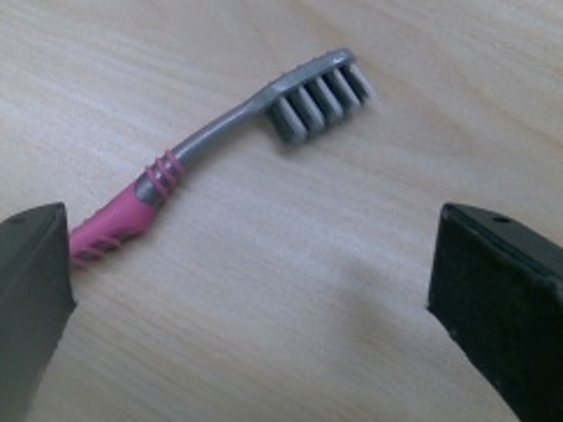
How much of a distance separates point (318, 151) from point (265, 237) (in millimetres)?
29

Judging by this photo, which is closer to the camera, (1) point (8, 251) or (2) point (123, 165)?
(1) point (8, 251)

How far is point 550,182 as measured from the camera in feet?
0.487

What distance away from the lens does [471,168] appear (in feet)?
0.483

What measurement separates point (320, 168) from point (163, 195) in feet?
0.145

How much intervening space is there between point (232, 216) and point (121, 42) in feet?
0.210

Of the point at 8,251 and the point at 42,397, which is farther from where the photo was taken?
the point at 42,397

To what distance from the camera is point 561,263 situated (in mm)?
80

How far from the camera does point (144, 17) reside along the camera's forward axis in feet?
0.491

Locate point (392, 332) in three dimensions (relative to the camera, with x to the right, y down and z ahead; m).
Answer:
(0.028, 0.031, 0.134)

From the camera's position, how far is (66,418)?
12.0 cm

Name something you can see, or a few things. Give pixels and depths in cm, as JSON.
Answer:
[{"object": "toothbrush", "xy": [133, 212], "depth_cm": 12.4}]

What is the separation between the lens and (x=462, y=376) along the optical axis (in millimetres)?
134

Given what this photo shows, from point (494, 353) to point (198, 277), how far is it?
7.2 centimetres

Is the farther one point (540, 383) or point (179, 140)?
point (179, 140)

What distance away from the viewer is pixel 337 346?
13.2 centimetres

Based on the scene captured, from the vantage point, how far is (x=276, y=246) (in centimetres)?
13.6

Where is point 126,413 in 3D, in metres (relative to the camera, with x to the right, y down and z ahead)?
(-0.039, 0.051, 0.122)
